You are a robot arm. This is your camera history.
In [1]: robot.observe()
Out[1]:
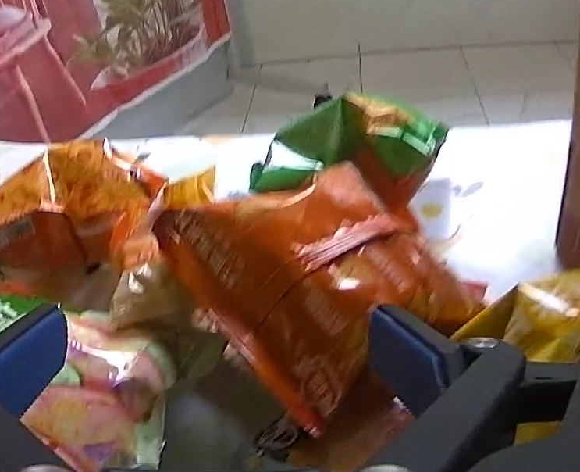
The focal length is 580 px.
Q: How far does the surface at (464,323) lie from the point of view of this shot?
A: 24.6 cm, roughly.
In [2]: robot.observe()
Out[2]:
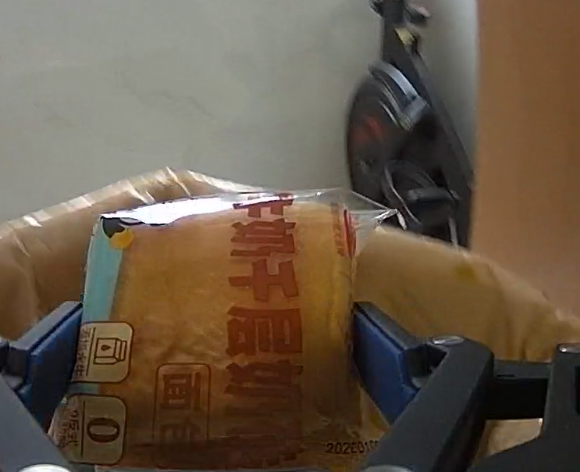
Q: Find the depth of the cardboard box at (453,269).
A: About 25.4 cm.
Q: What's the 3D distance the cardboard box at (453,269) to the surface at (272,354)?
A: About 15.7 cm.
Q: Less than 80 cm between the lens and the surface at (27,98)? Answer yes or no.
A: No.
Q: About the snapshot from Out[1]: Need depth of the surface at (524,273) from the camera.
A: About 32.1 cm from the camera.
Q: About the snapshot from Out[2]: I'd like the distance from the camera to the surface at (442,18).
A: 142.9 cm.
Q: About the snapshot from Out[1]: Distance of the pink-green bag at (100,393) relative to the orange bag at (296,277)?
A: 9.2 cm
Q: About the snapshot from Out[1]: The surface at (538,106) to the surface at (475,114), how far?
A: That's roughly 16.2 cm.
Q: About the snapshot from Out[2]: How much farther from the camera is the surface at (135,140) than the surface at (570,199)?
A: Roughly 115.3 cm farther from the camera.
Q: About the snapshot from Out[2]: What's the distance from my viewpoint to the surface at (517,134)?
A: I'd estimate 45.5 cm.
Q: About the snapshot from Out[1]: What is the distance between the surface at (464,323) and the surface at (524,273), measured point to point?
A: roughly 9.7 cm
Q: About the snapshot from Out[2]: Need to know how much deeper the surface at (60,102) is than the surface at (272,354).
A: 134.0 cm more distance.
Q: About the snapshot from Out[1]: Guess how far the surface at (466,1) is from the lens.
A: The surface at (466,1) sits about 146.0 cm away.
